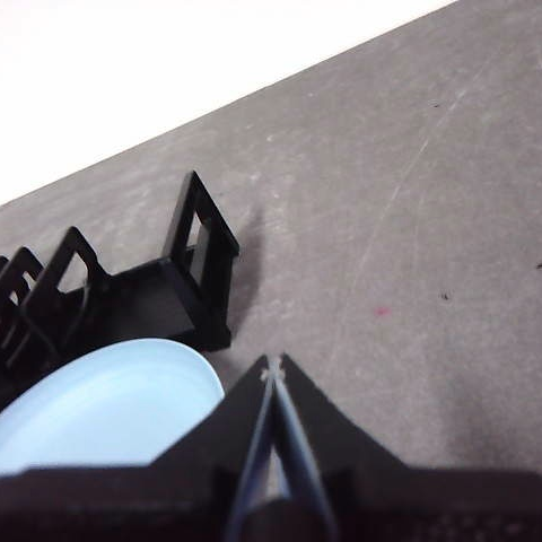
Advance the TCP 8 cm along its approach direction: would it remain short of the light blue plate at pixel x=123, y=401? yes
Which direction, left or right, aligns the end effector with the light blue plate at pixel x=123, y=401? left
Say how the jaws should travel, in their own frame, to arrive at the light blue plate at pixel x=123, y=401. 9.6 cm left, then 12.4 cm down, then 15.9 cm forward
